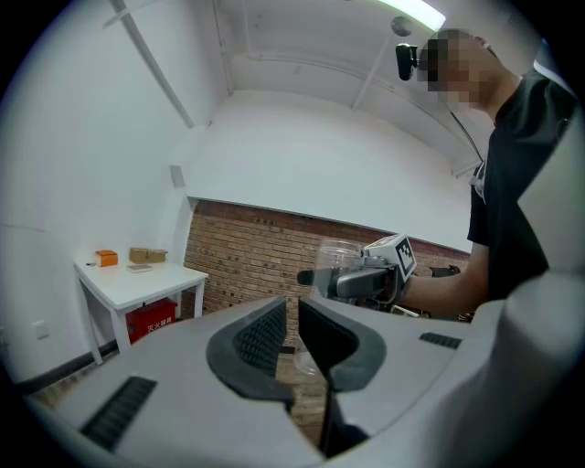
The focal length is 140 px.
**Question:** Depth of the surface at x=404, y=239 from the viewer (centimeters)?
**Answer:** About 19.4 cm

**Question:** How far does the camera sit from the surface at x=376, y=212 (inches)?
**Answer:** About 48.7 in

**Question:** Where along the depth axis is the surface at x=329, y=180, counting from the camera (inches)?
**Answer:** About 48.3 in

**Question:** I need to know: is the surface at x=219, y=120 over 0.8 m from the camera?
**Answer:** Yes

